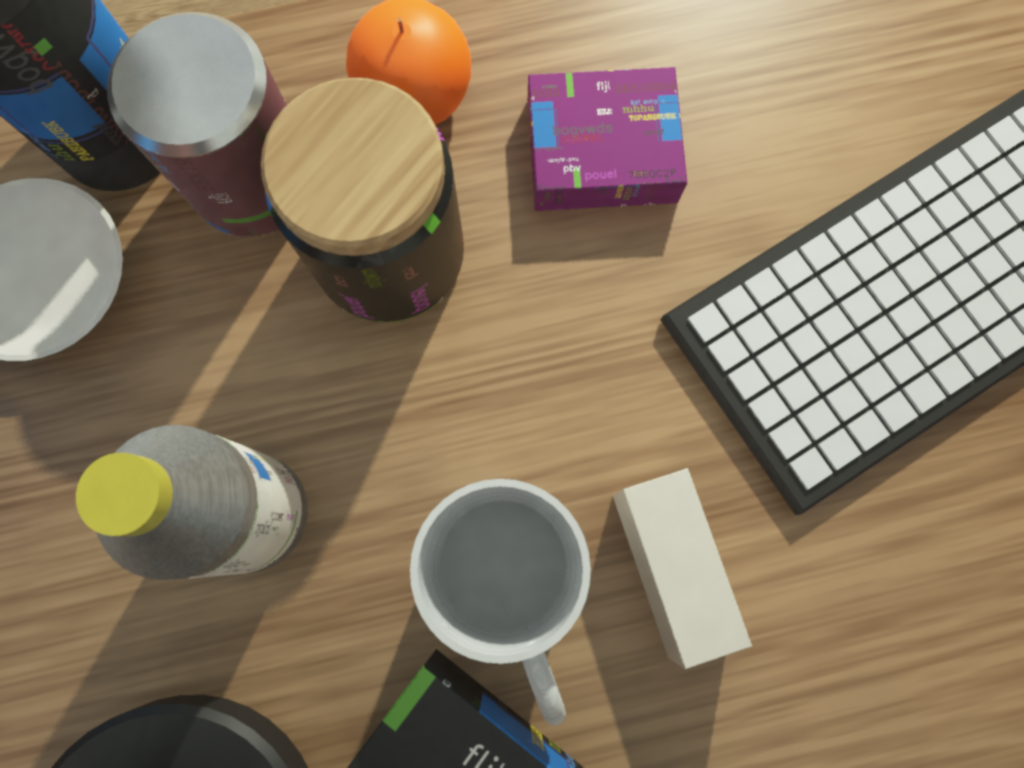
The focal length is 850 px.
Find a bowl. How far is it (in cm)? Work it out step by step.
Location: (53, 266)
Edge pixels: (61, 181), (61, 349)
Apparent size = 349 - 181 = 168 px
True size ≈ 9.6 cm
Depth = focal length · true size / apparent size = 850 · 9.6 / 168 = 48.6 cm
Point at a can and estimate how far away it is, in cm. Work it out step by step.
Location: (200, 114)
Edge pixels: (161, 173), (270, 72)
Apparent size = √((270 - 161)² + (173 - 72)²) = 149 px
True size ≈ 7.2 cm
Depth = focal length · true size / apparent size = 850 · 7.2 / 149 = 41.1 cm
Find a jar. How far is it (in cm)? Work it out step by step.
Location: (366, 197)
Edge pixels: (295, 251), (445, 144)
Apparent size = √((445 - 295)² + (251 - 144)²) = 184 px
True size ≈ 8.4 cm
Depth = focal length · true size / apparent size = 850 · 8.4 / 184 = 38.8 cm
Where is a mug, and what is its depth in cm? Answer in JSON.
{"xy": [503, 578], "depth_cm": 45.3}
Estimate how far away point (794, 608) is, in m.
0.45
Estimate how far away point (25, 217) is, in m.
0.49
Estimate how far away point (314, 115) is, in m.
0.38
